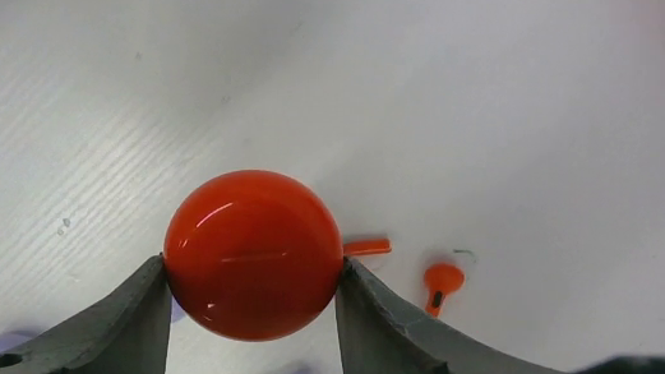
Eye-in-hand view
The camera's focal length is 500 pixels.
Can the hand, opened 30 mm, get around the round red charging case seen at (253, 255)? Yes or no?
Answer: no
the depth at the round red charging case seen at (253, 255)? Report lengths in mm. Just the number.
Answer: 127
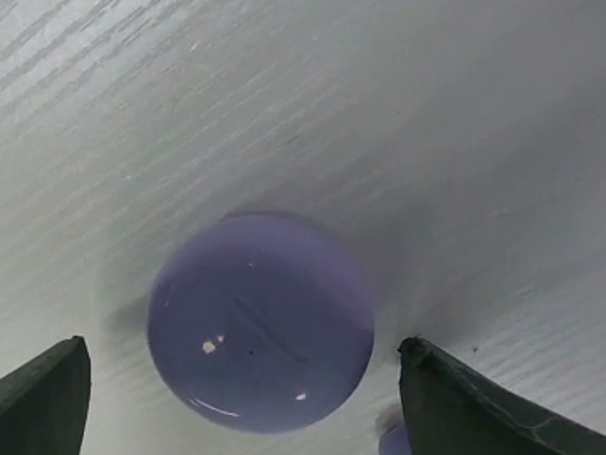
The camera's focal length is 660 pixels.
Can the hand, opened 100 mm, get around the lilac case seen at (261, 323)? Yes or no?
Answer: yes
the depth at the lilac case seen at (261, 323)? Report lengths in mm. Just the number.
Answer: 133
